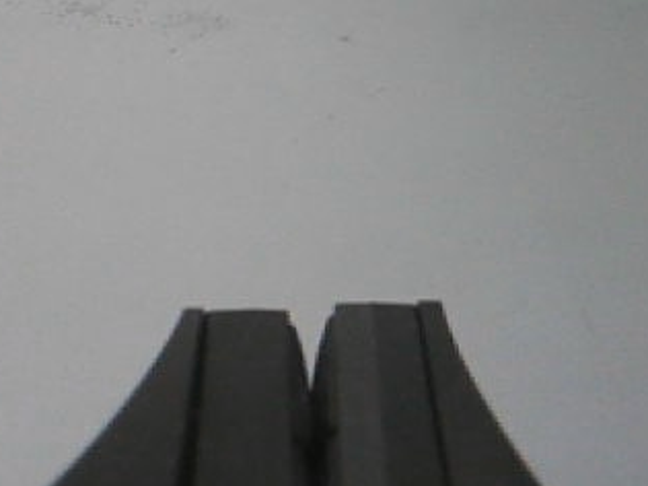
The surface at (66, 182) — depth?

~1.53 m

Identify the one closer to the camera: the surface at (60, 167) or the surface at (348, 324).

The surface at (348, 324)

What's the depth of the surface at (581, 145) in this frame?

~1.63 m

